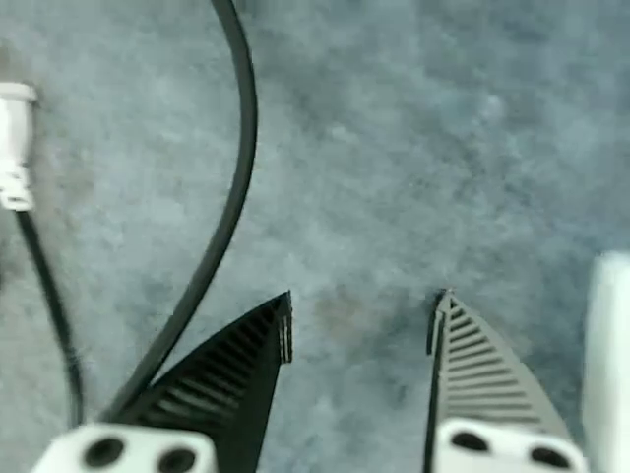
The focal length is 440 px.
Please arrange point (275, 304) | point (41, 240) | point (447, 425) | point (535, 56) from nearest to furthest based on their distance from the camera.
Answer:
point (447, 425), point (535, 56), point (275, 304), point (41, 240)

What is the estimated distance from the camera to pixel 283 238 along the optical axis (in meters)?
0.128

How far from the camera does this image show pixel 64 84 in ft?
0.449

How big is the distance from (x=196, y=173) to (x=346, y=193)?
45 millimetres

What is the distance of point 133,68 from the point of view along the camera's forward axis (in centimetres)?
12.8

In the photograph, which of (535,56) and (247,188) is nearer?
(535,56)

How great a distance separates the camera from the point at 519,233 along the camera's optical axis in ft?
0.355

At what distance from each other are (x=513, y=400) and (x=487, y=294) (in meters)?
0.035

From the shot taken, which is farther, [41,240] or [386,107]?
[41,240]

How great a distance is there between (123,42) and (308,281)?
86mm

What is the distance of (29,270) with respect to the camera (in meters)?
0.162

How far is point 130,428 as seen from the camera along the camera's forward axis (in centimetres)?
7.7

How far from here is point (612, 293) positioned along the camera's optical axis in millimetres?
105

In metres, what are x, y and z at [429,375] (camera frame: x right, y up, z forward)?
(0.032, -0.039, 0.125)

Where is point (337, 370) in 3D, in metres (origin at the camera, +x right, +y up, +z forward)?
(0.007, -0.040, 0.133)

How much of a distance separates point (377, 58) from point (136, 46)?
6.9 cm

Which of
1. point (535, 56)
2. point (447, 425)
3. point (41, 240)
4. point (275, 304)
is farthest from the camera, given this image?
point (41, 240)

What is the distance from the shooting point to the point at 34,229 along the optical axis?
0.513ft

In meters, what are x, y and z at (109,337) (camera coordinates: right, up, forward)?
(-0.073, -0.036, 0.158)

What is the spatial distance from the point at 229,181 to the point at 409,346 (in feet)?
0.226

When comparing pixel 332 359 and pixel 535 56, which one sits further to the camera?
pixel 332 359

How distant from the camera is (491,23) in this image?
9.8cm

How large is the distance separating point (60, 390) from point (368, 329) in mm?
128
